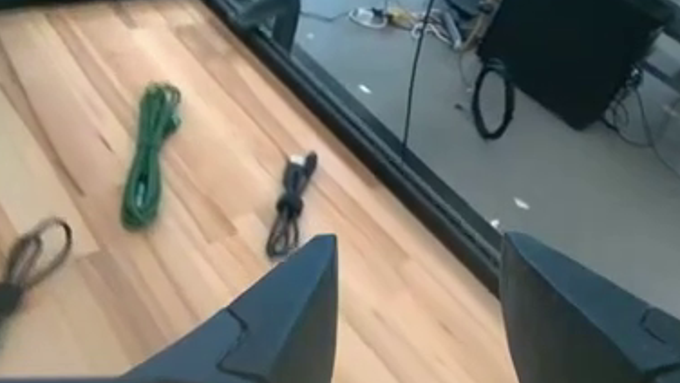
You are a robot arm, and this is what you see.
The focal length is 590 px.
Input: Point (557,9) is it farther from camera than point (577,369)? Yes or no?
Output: yes
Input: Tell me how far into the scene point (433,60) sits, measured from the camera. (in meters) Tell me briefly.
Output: Approximately 2.55 metres.
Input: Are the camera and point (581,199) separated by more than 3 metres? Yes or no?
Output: no
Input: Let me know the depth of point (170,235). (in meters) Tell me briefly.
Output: Estimated at 0.45 metres.
